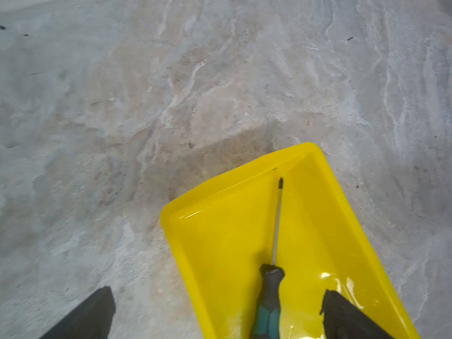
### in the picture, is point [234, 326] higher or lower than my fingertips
Point [234, 326] is lower in the picture.

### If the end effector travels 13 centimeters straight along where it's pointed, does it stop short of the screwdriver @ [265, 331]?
nope

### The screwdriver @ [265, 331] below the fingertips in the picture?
Yep.

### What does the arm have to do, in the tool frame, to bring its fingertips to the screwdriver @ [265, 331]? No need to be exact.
In the gripper's own frame, the offset from the fingertips to the screwdriver @ [265, 331] is 0.05 meters right, 0.17 meters down and 0.08 meters forward.

